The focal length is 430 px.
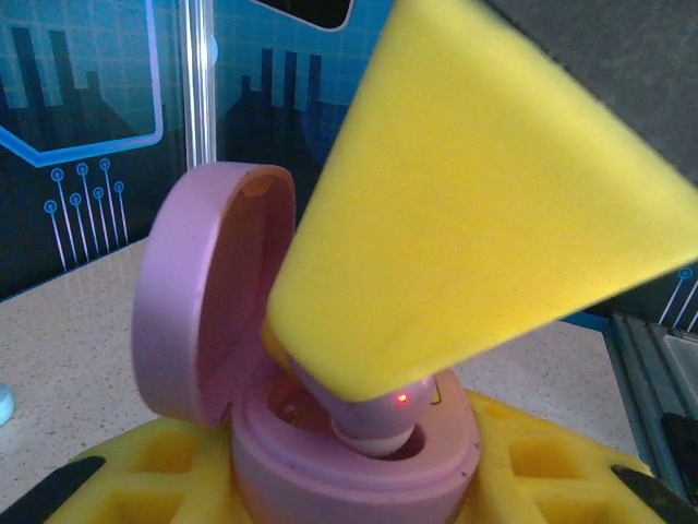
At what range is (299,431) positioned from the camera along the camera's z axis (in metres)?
0.057

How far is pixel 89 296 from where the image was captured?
0.530 metres

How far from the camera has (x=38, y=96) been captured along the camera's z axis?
19.94 inches

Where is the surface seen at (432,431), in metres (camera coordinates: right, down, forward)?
(0.012, 0.024, 0.061)

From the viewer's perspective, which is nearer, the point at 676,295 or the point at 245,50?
the point at 676,295

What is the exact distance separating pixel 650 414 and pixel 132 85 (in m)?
0.785

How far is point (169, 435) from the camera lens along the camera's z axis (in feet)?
0.216

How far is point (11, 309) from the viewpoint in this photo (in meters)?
0.491

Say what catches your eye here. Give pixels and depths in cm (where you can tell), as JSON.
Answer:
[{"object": "open purple charging case", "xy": [359, 464], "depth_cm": 5.2}, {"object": "lid", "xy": [207, 295]}]

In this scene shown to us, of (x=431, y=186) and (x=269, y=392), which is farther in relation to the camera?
(x=269, y=392)

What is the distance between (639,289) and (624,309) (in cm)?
3.7

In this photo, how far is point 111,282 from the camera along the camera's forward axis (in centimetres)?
56.6

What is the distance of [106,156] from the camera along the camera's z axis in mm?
613

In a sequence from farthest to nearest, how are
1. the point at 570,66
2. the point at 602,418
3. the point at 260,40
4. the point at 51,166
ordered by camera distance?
1. the point at 260,40
2. the point at 51,166
3. the point at 602,418
4. the point at 570,66

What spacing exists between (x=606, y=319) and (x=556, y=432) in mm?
670

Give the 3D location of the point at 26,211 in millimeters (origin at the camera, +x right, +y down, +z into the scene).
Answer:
(-406, -63, 529)

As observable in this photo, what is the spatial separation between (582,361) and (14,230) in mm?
721

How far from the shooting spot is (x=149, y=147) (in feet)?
2.235
